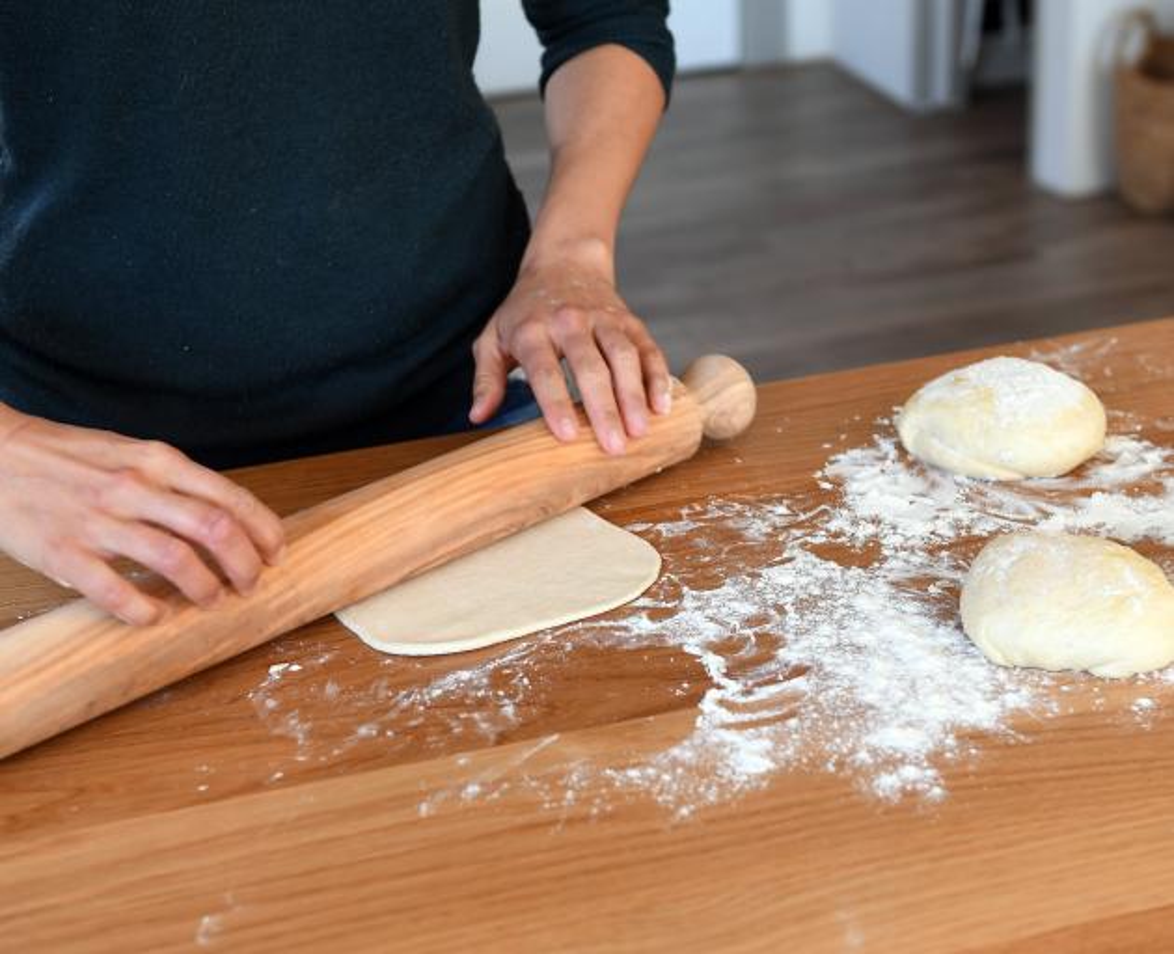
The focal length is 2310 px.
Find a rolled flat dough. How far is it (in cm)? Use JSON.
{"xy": [509, 589], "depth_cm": 131.2}
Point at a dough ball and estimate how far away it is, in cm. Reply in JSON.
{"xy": [1003, 422], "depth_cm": 137.6}
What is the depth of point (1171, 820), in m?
1.112
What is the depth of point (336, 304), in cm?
148.9
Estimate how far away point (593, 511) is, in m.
1.389
